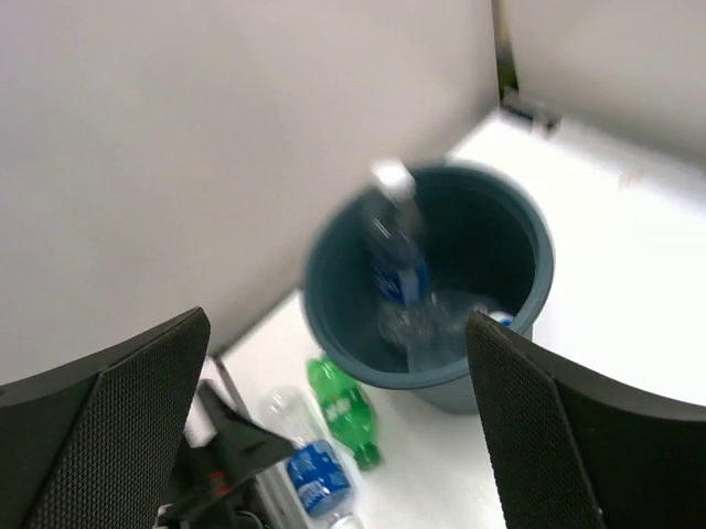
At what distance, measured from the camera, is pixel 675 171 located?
59.0 centimetres

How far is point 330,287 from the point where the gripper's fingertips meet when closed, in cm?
30.9

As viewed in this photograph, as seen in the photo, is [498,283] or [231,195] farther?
[231,195]

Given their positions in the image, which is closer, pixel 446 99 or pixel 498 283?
pixel 498 283

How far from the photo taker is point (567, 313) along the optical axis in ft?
1.825

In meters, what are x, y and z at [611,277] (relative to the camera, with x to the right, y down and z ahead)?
(0.335, 0.008, 0.556)

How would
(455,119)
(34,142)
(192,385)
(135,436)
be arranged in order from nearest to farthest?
1. (135,436)
2. (192,385)
3. (34,142)
4. (455,119)

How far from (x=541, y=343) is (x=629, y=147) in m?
0.338

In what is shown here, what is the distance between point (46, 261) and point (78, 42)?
10.57 inches

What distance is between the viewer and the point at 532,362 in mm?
98

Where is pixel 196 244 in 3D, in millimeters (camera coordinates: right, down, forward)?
(-237, -41, 652)

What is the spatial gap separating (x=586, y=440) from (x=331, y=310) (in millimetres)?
375

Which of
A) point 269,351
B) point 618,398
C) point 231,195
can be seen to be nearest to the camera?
point 618,398

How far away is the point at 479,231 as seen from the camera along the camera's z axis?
0.467 m

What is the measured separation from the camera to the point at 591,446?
0.071m

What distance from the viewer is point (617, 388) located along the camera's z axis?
8.3 centimetres

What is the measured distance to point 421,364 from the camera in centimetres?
50.3

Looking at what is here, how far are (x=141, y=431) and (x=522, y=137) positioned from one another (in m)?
0.759

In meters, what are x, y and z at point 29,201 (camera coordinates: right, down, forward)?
(-0.369, -0.080, 0.487)

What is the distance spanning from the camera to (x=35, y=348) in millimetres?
607

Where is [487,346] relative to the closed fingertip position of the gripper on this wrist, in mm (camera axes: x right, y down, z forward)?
(45, 6, -23)

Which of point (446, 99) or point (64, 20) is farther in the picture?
point (446, 99)

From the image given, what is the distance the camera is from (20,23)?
0.396 meters

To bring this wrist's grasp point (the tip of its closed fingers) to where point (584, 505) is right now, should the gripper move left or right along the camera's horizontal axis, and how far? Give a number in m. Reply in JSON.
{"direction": "right", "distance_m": 0.046}

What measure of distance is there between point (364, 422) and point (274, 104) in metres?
0.438

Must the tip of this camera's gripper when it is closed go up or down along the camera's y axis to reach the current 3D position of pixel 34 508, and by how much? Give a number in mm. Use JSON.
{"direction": "down", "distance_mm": 23}

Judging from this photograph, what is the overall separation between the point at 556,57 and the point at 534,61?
4.8cm
